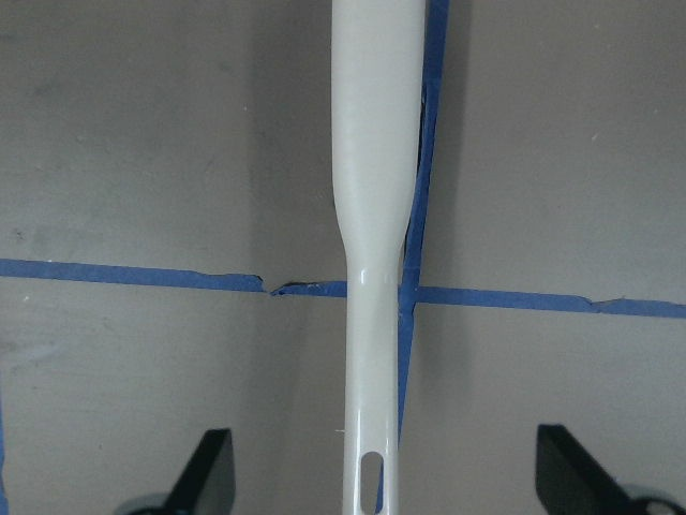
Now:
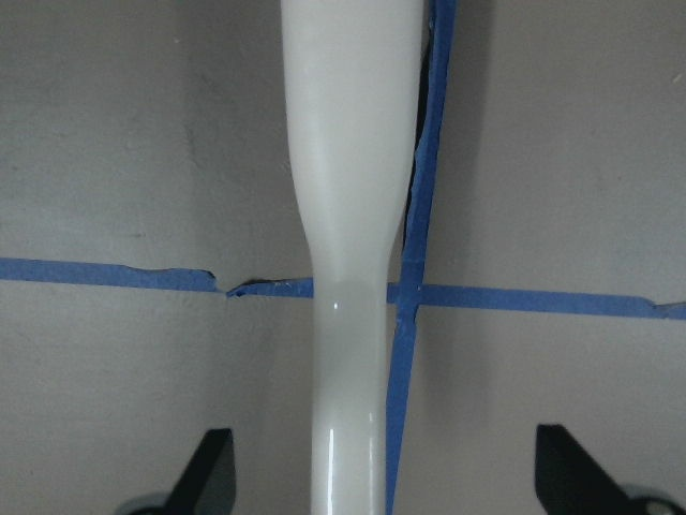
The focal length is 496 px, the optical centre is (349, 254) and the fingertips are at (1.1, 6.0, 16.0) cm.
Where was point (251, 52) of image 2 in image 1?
[299, 115]
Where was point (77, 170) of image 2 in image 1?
[164, 199]
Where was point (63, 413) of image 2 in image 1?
[133, 392]
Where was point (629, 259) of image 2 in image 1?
[570, 267]
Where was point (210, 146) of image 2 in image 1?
[265, 182]
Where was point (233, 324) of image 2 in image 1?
[274, 318]
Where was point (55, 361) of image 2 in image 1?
[132, 348]
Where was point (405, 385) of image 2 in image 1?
[406, 368]
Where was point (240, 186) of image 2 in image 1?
[285, 212]
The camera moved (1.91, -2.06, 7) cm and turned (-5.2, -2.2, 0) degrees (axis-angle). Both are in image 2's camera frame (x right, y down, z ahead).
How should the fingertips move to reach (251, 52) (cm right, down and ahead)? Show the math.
In image 1: (299, 115)
Lens distortion: small
Without the rotation = (299, 115) rotated by (5.2, 2.2, 0) degrees = (317, 66)
Shift in x = 317 - 251 = 66 px
Pixels from centre = 317 - 349 = -32 px
Depth = (focal length × move right - pixels from centre × move ahead) / shift = (496 × 1.91 - (-32) × 7) / 66 = (947.36 - (-224)) / 66 = 1171.36 / 66 = 17.7 cm
Right of the camera = (x - centre x) × depth / focal length = (251 - 349) × 17.7 / 496 = -3.5 cm
Down from the camera = (y - centre y) × depth / focal length = (52 - 254) × 17.7 / 496 = -7.2 cm
From the fingertips = (right, down, depth) - fingertips = (-3.5, -7.2, 17.7) - (1.1, 6.0, 16.0) = (-4.6, -13.2, 1.7) cm
If I closed now, would that point be between the fingertips? no
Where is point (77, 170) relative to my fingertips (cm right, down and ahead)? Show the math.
In image 1: (164, 199)
Lens distortion: small
Without the rotation = (164, 199) rotated by (5.2, 2.2, 0) degrees = (183, 154)
Shift in x = 183 - 77 = 106 px
Pixels from centre = 183 - 349 = -166 px
Depth = (focal length × move right - pixels from centre × move ahead) / shift = (496 × 1.91 - (-166) × 7) / 106 = (947.36 - (-1162)) / 106 = 2109.36 / 106 = 19.9 cm
Right of the camera = (x - centre x) × depth / focal length = (77 - 349) × 19.9 / 496 = -10.9 cm
Down from the camera = (y - centre y) × depth / focal length = (170 - 254) × 19.9 / 496 = -3.4 cm
From the fingertips = (right, down, depth) - fingertips = (-10.9, -3.4, 19.9) - (1.1, 6.0, 16.0) = (-12.0, -9.4, 3.9) cm
If I closed now, would that point be between the fingertips? no
